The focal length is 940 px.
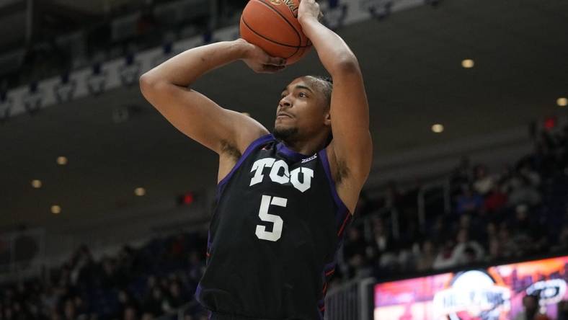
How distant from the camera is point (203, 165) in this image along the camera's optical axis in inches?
775

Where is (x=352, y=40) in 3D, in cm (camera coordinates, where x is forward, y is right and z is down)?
(1352, 98, -173)

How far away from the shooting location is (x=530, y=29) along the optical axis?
1305 cm

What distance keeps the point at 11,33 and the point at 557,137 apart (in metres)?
11.8

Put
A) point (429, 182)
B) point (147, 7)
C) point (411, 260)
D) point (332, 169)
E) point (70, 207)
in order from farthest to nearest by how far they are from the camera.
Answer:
point (70, 207) → point (429, 182) → point (147, 7) → point (411, 260) → point (332, 169)

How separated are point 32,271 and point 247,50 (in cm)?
1792

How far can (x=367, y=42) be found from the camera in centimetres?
1358

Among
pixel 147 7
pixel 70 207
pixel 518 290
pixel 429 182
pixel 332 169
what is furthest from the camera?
pixel 70 207

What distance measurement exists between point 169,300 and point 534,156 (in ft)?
20.4

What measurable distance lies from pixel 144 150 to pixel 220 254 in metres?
15.7

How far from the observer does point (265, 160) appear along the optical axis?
336 centimetres

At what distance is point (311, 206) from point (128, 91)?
497 inches

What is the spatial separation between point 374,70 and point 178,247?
6.07 metres

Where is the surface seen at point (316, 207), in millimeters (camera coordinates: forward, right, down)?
(3266, 112, 164)

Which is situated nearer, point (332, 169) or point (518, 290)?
point (332, 169)

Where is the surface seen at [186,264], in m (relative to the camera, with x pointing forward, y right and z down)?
(17.50, -1.82, 1.94)

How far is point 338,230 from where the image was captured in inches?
132

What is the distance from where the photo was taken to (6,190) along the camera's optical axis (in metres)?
21.5

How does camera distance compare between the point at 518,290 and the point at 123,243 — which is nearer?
the point at 518,290

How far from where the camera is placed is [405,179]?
63.1ft

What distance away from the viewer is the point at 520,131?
58.0 ft

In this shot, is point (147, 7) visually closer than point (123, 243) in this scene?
Yes

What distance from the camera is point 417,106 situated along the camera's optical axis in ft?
53.0
